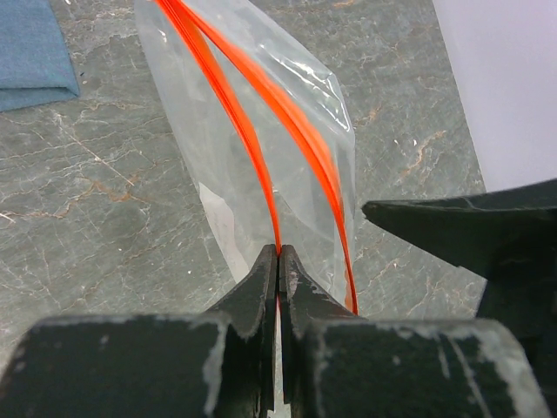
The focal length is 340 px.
Looking at the point at (418, 124) and the point at (252, 235), what sits nearer the lens is the point at (252, 235).
In this photo, of the point at (150, 243) and the point at (519, 280), the one closer to the camera is the point at (519, 280).
From the point at (150, 243) to the point at (359, 180) it is 10.9 in.
The point at (496, 27) and the point at (418, 124) are 10.2 in apart.
Relative to the camera, the point at (496, 27) sits at a depth of 24.0 in.
Of the point at (359, 180) and the point at (540, 198), the lower depth value goes to the point at (540, 198).
A straight line from the point at (519, 280) to the point at (252, 235) would be 9.3 in long.
